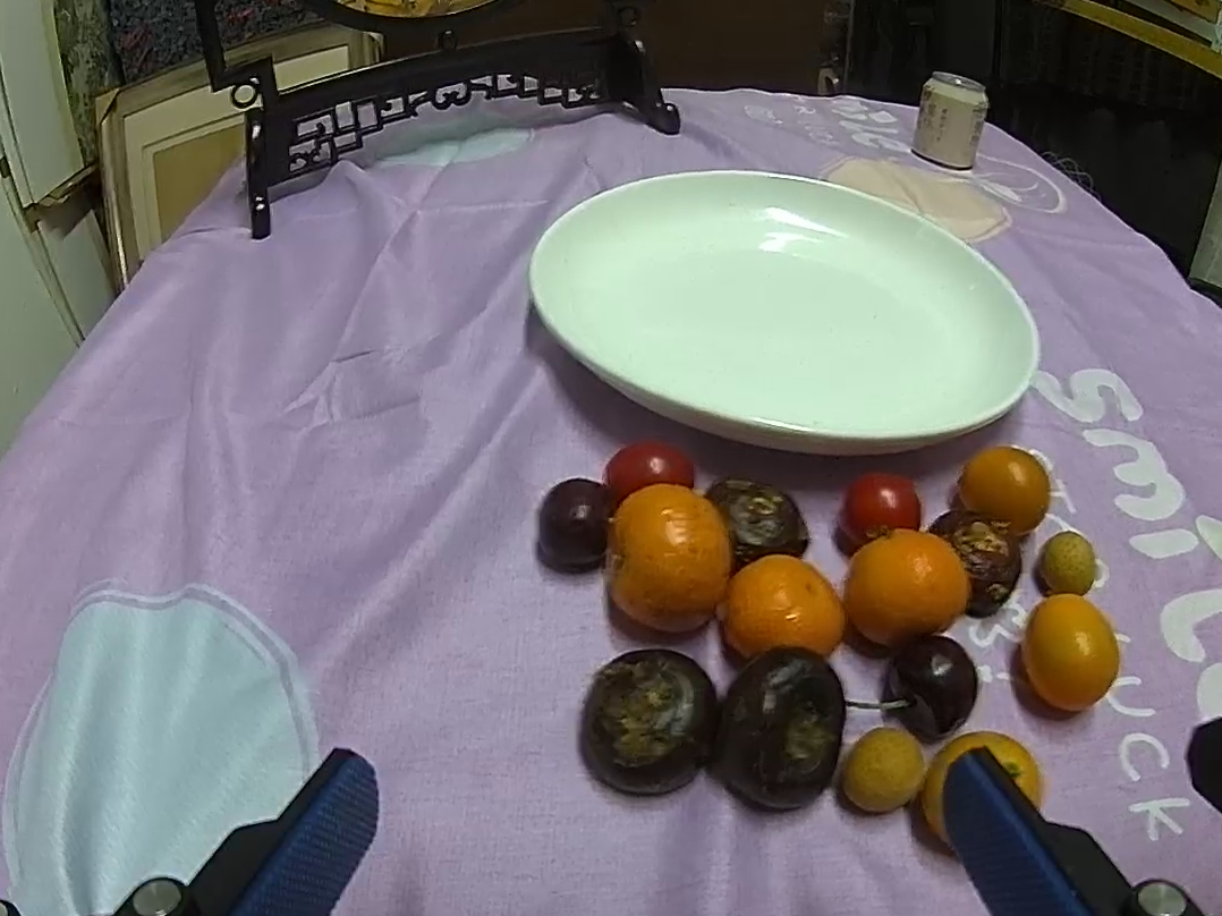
Distance from camera: which is greater, the white plate or the black carved stand?
Answer:
The black carved stand.
For my lab report, what is the width of the tangerine at (667, 537)? (in millimetres)
Answer:
37 millimetres.
Compute the depth of the tangerine at (667, 537) in camera coordinates. (in millimetres)
Answer:
203 millimetres.
